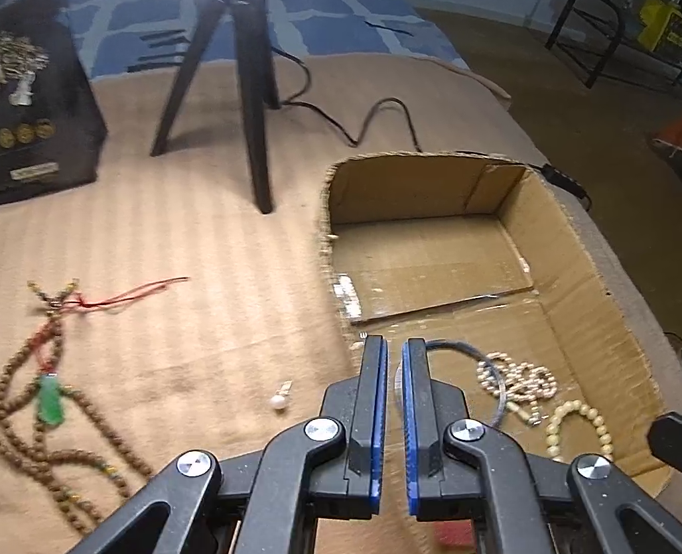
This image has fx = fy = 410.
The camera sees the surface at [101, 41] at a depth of 435 mm.
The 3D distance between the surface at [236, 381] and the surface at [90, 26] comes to 592 mm.
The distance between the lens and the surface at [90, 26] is 455 mm.
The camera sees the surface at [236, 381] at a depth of 234 mm.
